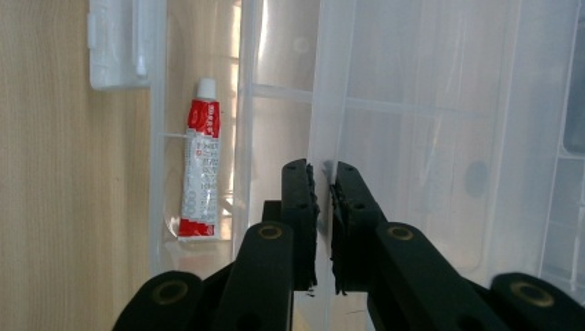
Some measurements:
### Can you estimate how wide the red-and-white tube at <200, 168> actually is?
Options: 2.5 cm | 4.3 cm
2.5 cm

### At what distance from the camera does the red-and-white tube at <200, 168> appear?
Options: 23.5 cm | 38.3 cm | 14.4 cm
23.5 cm

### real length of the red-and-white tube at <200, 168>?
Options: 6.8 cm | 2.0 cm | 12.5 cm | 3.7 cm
12.5 cm

